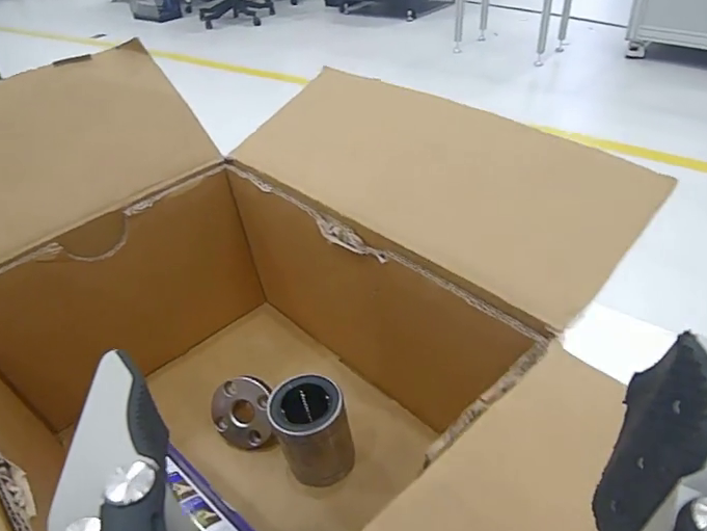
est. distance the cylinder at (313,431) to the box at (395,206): 15.4 centimetres.
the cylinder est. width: 4.8 centimetres.
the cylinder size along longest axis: 8.5 centimetres.
